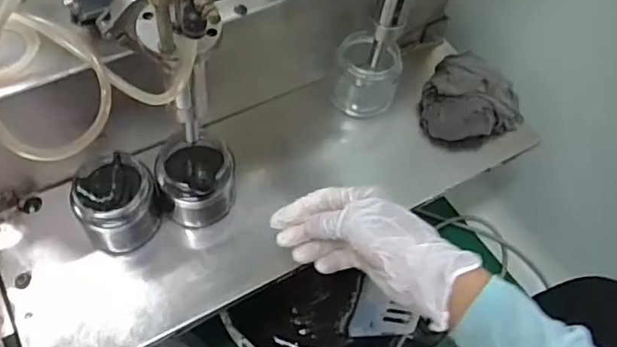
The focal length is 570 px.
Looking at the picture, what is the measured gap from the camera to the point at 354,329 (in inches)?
30.41

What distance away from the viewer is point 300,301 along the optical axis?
30.98 inches

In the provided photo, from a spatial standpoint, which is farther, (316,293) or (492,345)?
(316,293)

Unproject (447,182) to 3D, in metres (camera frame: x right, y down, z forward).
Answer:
(0.141, 0.008, 0.595)

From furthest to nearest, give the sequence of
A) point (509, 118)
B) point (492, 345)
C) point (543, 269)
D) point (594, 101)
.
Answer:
point (543, 269), point (594, 101), point (509, 118), point (492, 345)

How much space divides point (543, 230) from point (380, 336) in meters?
0.276

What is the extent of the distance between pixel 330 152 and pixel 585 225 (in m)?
0.369

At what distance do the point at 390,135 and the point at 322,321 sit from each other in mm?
301

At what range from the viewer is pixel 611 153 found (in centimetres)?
72.8

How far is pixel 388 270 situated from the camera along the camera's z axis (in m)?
0.381

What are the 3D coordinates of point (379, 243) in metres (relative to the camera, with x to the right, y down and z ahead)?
(0.046, 0.045, 0.380)

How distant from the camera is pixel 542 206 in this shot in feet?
2.661

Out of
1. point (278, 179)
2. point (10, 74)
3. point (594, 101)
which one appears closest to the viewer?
point (10, 74)

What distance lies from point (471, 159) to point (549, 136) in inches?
10.66

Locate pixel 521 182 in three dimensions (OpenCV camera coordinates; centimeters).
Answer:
(30.1, 1.1, 83.2)

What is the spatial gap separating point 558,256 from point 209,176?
0.553 m

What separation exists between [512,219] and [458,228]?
79 mm

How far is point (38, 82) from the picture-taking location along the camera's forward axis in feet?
1.345

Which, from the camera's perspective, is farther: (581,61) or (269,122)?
(581,61)

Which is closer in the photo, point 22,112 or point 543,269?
point 22,112

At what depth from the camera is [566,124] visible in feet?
2.545

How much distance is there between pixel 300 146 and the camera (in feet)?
2.117

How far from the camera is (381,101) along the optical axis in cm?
60.0
